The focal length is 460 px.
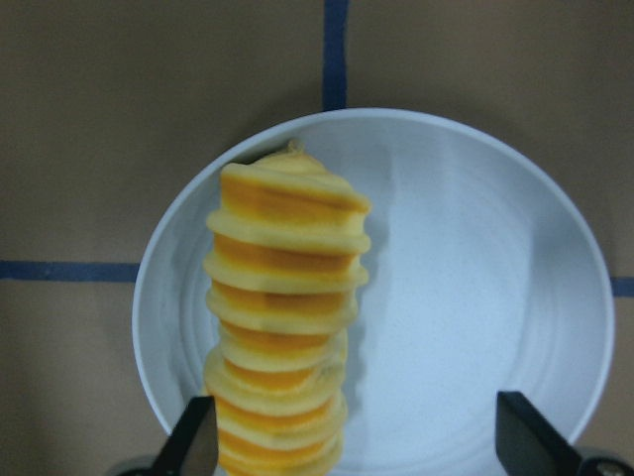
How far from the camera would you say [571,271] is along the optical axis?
0.19 meters

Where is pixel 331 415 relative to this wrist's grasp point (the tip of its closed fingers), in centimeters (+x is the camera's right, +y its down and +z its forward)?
(-0.7, 1.7, 3.5)

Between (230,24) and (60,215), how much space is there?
11.9 cm

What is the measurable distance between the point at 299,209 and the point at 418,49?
83mm

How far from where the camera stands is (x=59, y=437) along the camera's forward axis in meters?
0.26

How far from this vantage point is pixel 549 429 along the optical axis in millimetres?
119

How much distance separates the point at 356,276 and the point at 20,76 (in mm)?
170

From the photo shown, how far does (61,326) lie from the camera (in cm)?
23.5

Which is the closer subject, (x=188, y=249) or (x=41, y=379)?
(x=188, y=249)

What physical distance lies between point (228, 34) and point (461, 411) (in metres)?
0.20

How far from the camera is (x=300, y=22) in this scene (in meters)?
0.19

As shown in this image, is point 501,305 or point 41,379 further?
point 41,379

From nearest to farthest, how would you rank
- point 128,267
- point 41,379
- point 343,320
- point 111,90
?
point 343,320
point 111,90
point 128,267
point 41,379

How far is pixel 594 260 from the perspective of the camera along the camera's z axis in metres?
0.18

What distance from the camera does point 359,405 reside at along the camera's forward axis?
0.23 m

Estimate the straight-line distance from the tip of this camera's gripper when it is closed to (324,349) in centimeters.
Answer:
2.7

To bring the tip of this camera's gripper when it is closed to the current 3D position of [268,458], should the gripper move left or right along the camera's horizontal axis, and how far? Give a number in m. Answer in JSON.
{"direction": "left", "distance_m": 0.033}

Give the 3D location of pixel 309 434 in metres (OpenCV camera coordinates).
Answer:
(-0.004, 0.080, 0.188)

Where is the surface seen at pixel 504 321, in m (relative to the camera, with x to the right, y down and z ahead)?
(0.085, 0.038, 0.212)

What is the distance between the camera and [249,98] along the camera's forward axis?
196 millimetres

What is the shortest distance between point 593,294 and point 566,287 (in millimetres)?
11

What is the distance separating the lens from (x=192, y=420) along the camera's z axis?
129 millimetres

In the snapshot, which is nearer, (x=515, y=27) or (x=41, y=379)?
(x=515, y=27)

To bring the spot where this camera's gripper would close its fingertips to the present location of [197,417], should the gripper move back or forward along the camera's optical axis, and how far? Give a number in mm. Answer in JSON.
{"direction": "back", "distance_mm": 30}

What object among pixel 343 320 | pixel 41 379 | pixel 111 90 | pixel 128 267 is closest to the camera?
pixel 343 320

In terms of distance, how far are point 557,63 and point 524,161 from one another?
0.147 feet

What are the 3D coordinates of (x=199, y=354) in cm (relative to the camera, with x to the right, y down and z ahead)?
(-5.7, 5.5, 22.0)
